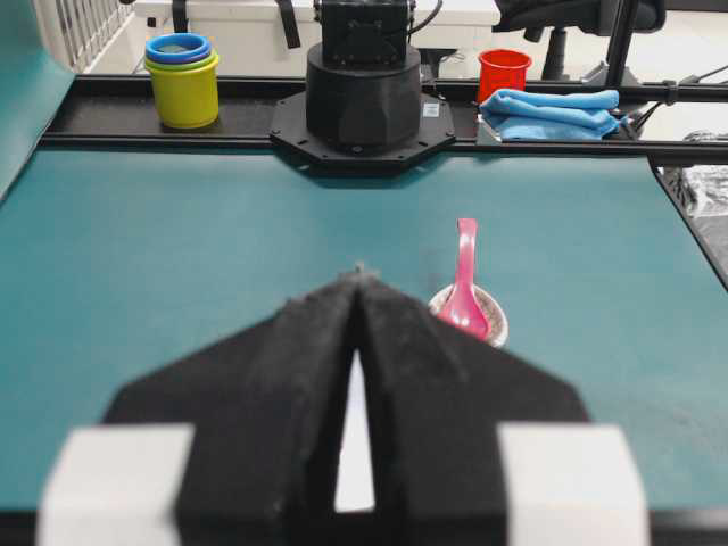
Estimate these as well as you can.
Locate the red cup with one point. 503,71
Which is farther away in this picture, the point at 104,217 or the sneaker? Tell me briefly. I don't see a sneaker.
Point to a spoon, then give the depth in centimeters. 465,288, 55.6 cm
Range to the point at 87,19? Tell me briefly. 105.4 cm from the camera.
